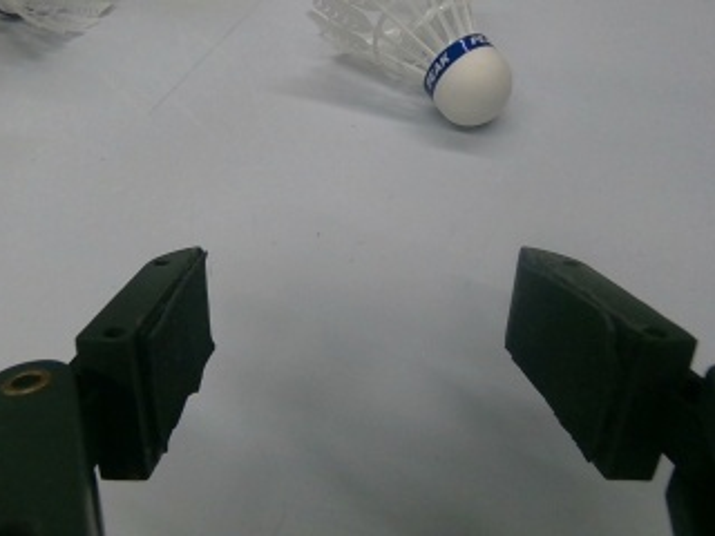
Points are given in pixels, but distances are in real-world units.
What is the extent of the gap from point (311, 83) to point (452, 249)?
102mm

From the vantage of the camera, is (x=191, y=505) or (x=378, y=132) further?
(x=378, y=132)

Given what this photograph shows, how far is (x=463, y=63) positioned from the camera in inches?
6.17

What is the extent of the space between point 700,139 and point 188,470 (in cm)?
18.2

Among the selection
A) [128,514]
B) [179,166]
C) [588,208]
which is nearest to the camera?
[128,514]

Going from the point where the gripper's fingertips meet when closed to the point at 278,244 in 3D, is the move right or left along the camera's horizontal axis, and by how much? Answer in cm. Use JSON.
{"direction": "left", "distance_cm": 2.5}

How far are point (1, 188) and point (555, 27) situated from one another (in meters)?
0.236

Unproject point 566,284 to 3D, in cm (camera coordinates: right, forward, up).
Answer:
(3.4, 8.3, -0.3)

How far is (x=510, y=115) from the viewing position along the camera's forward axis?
7.04 inches

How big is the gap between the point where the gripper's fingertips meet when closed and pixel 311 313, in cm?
2.7

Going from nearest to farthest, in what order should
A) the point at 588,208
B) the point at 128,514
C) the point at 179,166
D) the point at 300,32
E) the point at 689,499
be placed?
the point at 689,499, the point at 128,514, the point at 588,208, the point at 179,166, the point at 300,32

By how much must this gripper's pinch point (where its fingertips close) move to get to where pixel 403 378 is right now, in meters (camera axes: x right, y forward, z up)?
(0.011, 0.010, -0.021)

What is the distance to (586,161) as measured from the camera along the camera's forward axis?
0.162 m

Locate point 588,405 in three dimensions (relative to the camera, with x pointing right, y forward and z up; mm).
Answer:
(36, 78, -21)

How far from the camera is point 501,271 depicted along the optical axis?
13.9cm

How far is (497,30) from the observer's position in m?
0.212

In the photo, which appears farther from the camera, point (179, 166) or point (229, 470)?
point (179, 166)

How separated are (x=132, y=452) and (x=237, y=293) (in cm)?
7.8

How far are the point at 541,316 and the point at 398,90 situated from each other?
0.432 ft

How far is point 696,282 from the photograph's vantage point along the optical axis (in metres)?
0.133

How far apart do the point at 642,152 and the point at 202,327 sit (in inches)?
5.87

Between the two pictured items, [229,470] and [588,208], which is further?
[588,208]

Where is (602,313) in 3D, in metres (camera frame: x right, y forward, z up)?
(0.036, 0.074, -0.007)

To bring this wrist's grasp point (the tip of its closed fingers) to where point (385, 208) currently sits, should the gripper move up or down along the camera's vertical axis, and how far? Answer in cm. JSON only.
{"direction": "up", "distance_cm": 2.5}

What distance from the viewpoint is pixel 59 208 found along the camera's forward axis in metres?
0.171

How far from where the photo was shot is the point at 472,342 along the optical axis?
5.01 inches

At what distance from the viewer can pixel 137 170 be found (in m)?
0.179
